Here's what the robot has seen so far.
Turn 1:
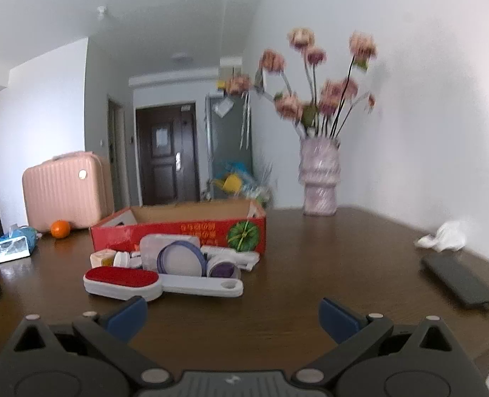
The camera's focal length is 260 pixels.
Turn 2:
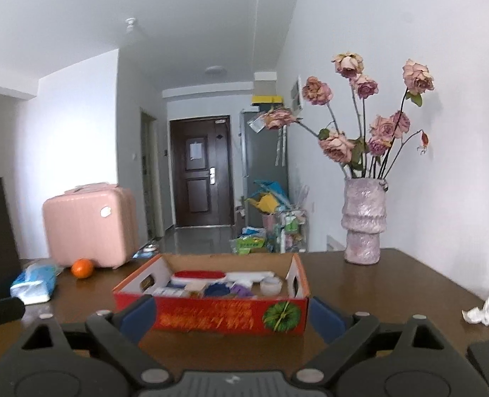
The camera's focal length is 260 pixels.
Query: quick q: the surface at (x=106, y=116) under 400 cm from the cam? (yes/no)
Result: Yes
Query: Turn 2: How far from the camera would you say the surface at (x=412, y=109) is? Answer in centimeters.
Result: 68.0
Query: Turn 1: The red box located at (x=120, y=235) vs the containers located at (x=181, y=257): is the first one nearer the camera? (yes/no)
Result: No
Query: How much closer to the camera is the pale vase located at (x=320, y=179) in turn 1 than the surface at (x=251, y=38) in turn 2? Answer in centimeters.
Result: 204.8
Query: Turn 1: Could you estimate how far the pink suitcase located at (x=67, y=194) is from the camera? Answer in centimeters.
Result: 68.6
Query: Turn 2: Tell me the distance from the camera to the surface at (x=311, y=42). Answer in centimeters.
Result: 172.8
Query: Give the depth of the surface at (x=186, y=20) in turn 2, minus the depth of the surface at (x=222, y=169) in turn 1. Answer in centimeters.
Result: -92.6
